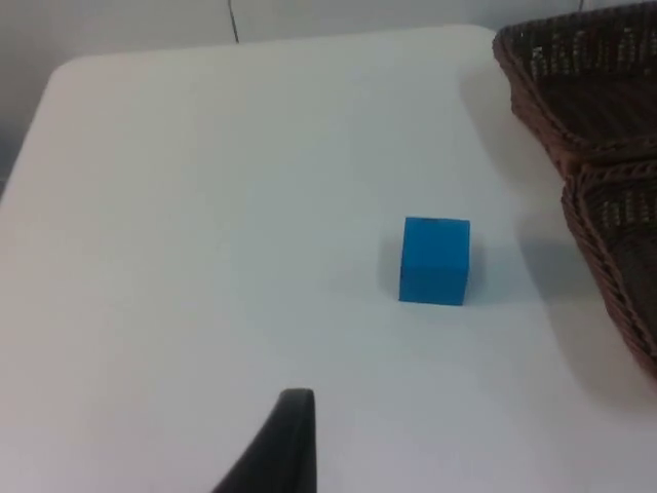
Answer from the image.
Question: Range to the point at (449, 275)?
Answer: ~45.9 centimeters.

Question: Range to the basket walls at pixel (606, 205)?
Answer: ~49.1 centimeters.

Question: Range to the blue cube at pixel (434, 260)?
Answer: ~45.8 centimeters.

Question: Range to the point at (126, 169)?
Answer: ~61.3 centimeters.

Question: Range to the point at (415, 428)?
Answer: ~42.9 centimeters.

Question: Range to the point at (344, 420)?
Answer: ~43.6 centimeters.

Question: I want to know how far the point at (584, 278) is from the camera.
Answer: ~49.9 centimeters.

